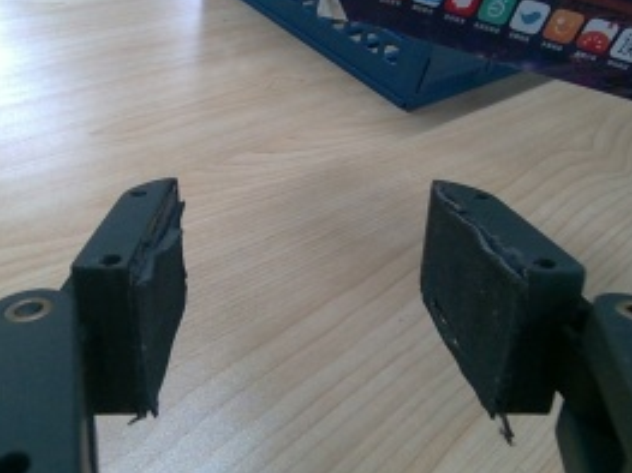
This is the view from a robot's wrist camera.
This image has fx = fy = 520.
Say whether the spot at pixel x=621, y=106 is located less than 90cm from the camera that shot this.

yes

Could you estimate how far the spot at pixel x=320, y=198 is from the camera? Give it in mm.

about 281mm

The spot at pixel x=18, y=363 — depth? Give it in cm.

about 6.0cm

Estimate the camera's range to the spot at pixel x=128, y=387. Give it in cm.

about 8.0cm

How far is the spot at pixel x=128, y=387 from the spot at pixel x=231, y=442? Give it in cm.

about 11.1cm

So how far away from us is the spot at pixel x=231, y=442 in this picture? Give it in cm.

about 18.0cm

